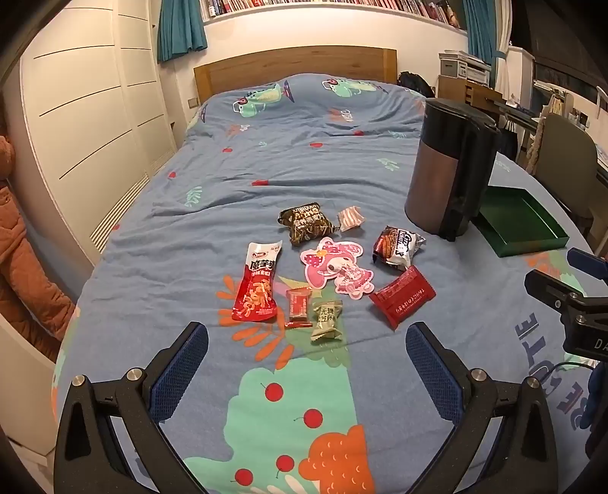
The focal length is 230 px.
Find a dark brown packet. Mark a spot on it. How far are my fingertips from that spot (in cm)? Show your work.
Where the fingertips would meet: pixel (304, 317), depth ≈ 13.1 cm
Dark brown packet: pixel (306, 224), depth ≈ 37.8 cm
Ahead = object depth − fingertip depth = 37.8 − 13.1 = 24.7 cm
Right of the fingertips ≈ 0.2 cm
Down from the fingertips ≈ -8.7 cm
Total distance = √(ahead² + right² + down²) = √(24.7² + 0.2² + (-8.7)²) = 26.2 cm
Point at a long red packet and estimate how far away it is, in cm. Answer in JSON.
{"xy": [257, 283], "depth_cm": 33.2}
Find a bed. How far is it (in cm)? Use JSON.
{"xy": [266, 167], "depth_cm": 61.5}
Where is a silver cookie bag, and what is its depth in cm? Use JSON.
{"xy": [399, 247], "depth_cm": 32.4}
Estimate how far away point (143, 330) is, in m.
0.291
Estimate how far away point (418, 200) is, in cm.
39.0
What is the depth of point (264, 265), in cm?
35.1
